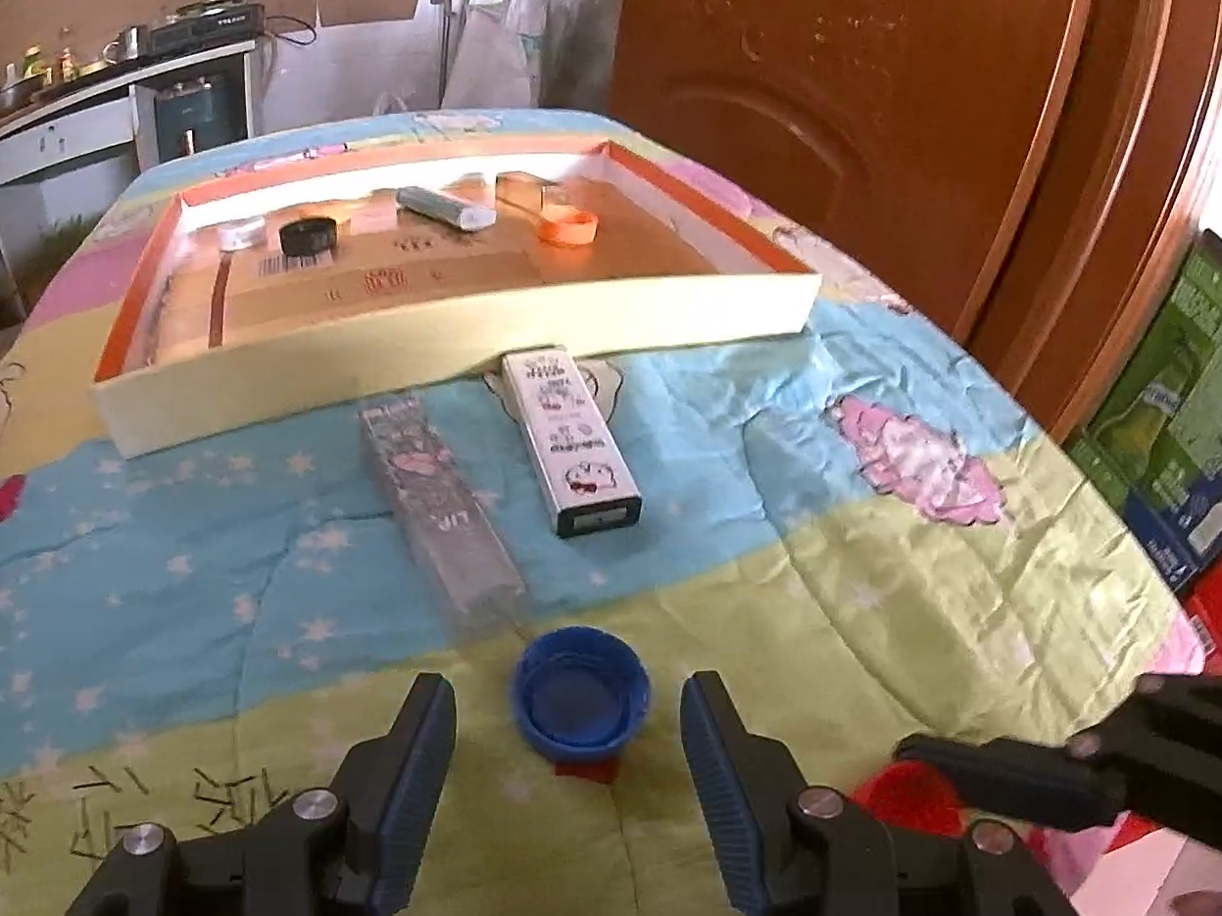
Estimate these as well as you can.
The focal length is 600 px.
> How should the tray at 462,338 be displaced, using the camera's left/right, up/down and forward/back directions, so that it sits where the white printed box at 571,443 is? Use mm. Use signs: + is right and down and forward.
+38, +40, -18
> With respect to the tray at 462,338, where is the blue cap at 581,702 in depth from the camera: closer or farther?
closer
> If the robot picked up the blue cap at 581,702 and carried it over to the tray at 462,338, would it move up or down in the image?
up
